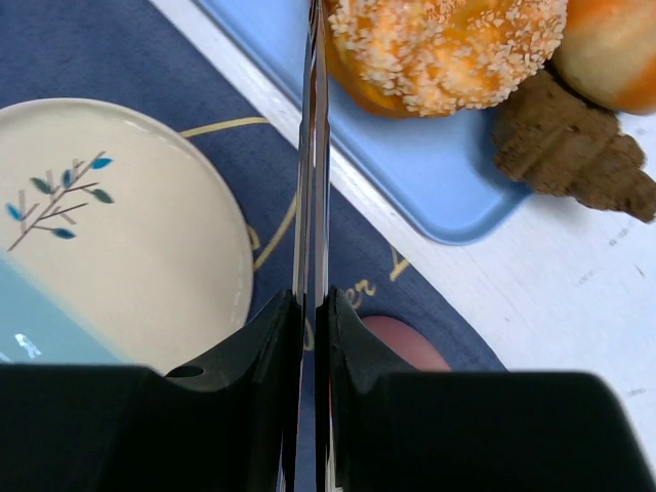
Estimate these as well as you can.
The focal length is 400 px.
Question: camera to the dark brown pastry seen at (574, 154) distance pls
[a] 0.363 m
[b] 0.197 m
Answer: [b]

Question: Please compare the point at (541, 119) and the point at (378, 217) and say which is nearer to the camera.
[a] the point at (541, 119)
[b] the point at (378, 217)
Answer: [a]

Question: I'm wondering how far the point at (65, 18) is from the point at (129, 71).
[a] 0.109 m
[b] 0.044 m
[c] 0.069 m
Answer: [b]

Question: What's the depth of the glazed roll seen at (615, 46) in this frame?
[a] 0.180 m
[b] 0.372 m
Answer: [a]

